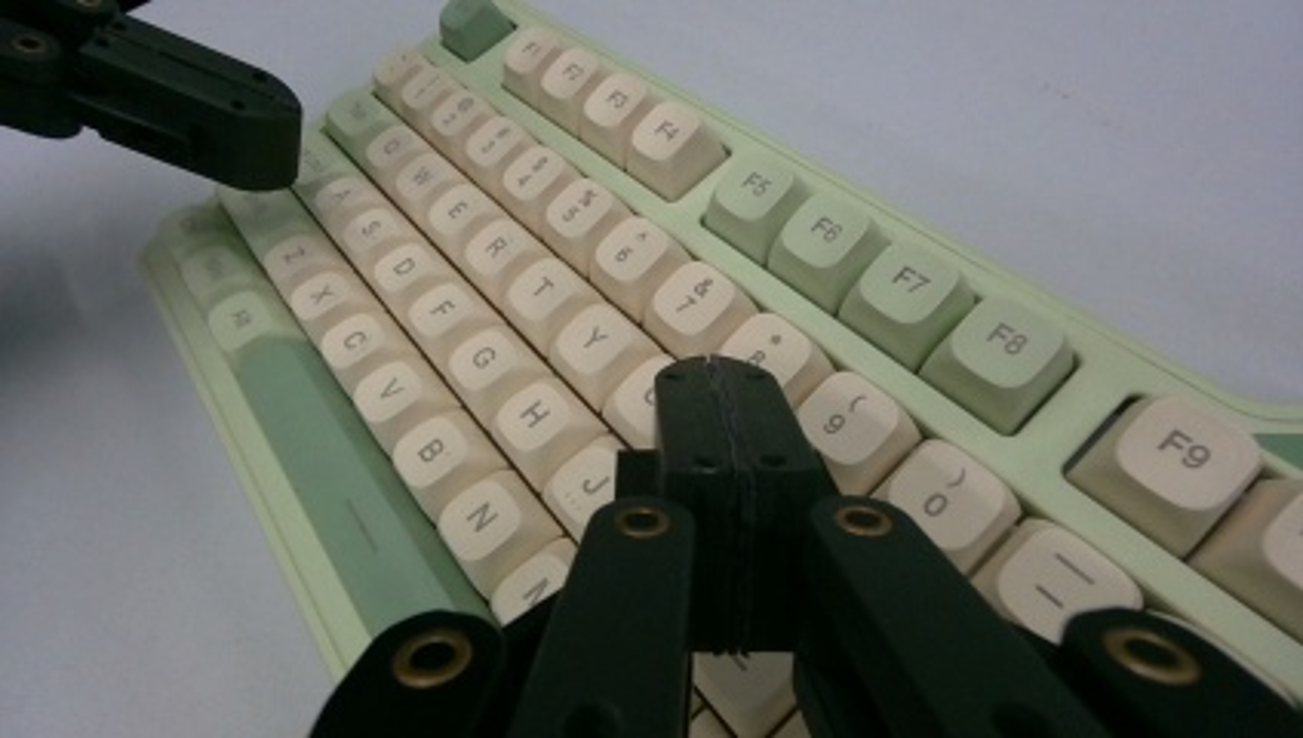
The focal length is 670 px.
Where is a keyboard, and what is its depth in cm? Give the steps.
Location: (539, 232)
Edges: (174, 331), (1160, 356)
Size in the image = sqrt((1160 - 174)**2 + (356 - 331)**2) = 986 px
Physical size ~ 21.9 cm
Distance from the camera = focal length * physical size / size in the image = 670 * 21.9 / 986 = 14.9 cm
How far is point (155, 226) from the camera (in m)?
0.239
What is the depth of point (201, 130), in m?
0.145
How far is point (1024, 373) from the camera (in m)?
0.106
